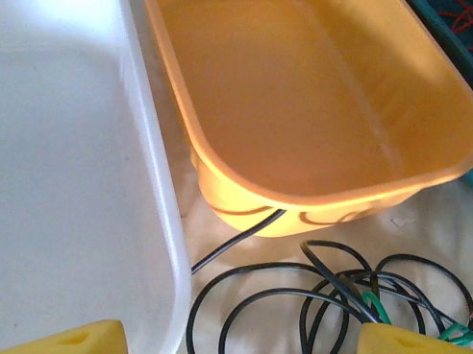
Hey, are your fingertips off to the left of the orange plastic tray seen at column 325, row 108?
Answer: yes
Which way along the image's horizontal axis does the orange plastic tray seen at column 325, row 108 need to go to meet the white tray seen at column 60, row 234? Reply with left or right.
Answer: left
With respect to the picture, does the orange plastic tray seen at column 325, row 108 head down or up to reach the white tray seen at column 60, row 234?
Answer: down
